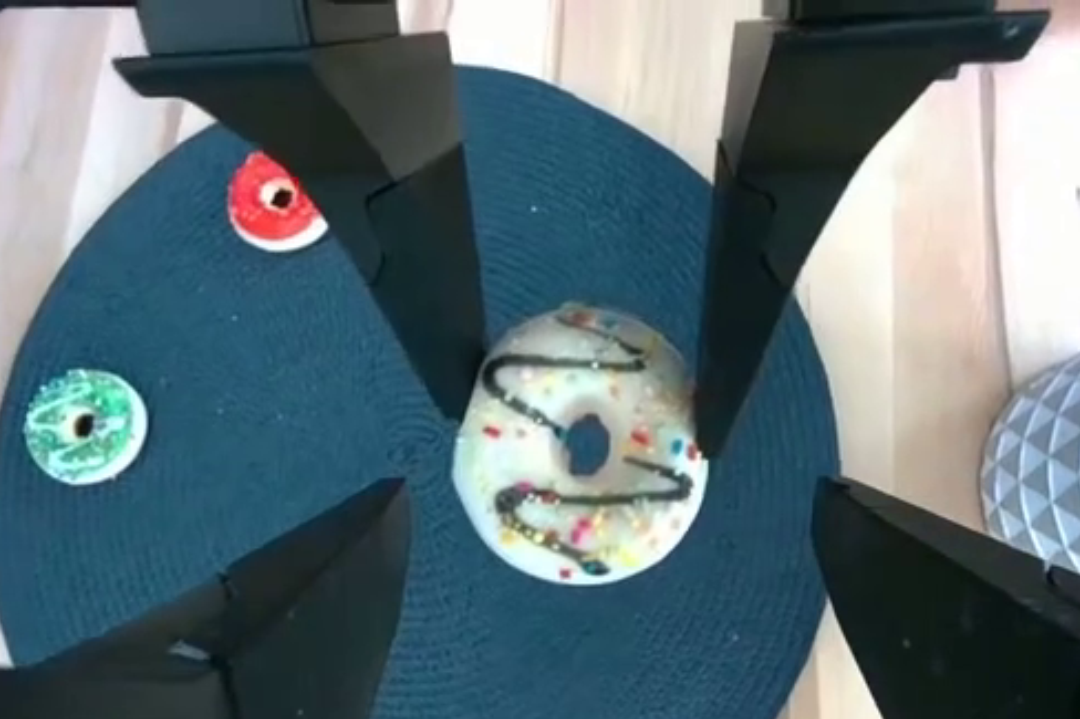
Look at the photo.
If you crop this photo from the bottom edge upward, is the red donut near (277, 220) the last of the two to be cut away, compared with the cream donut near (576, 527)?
yes
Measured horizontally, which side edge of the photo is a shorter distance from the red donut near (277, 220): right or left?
left
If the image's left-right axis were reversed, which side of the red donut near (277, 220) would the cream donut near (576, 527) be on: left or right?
left
